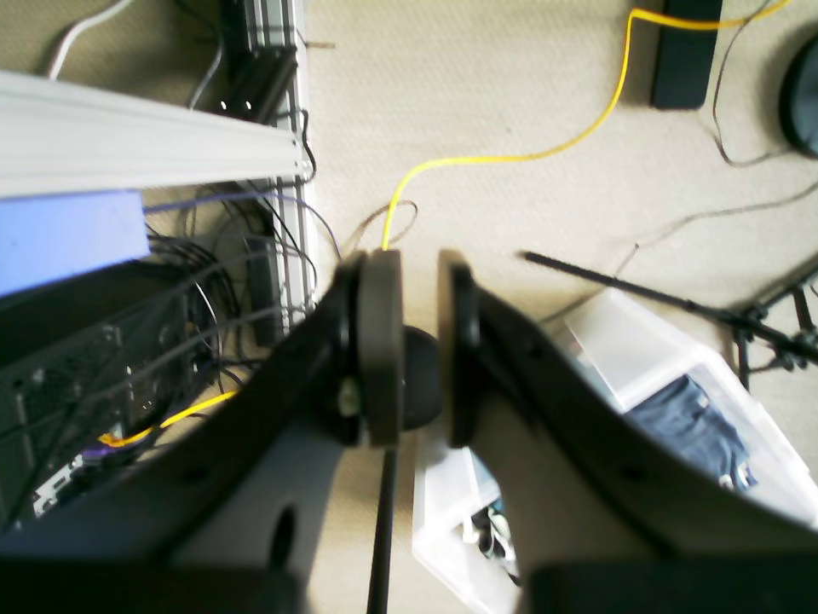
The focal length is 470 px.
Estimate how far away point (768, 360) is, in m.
0.872
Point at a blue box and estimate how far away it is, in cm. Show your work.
Location: (6, 243)
Endpoints: (0, 200), (12, 292)
Apparent size = √((12 − 0)² + (292 − 200)²) = 93 px
Real size ≈ 4.0 cm
Distance = focal length × real size / apparent size = 470 × 4.0 / 93 = 20.2 cm
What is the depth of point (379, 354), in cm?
9.2
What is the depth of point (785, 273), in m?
0.854
